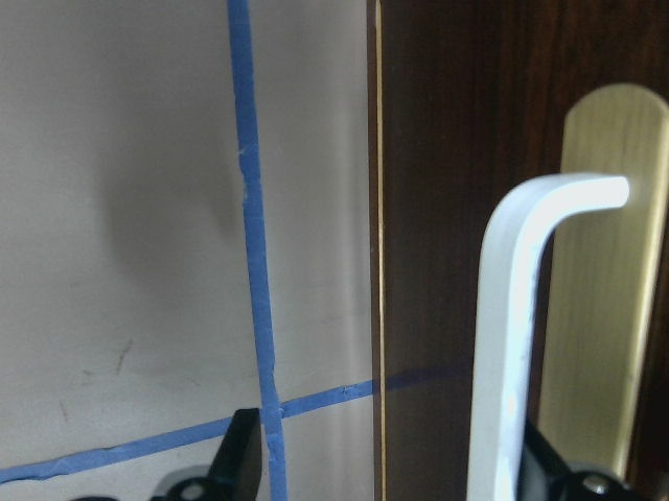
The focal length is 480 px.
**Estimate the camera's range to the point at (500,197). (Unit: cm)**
Approximately 16.5 centimeters.

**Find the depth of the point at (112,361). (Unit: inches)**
Maybe 9.3 inches.

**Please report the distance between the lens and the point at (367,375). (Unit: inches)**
Estimated at 11.6 inches.

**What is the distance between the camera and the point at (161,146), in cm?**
It's 22.3 centimeters away.

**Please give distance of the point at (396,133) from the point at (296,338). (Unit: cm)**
12.4 centimeters or so.

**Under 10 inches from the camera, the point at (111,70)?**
Yep.

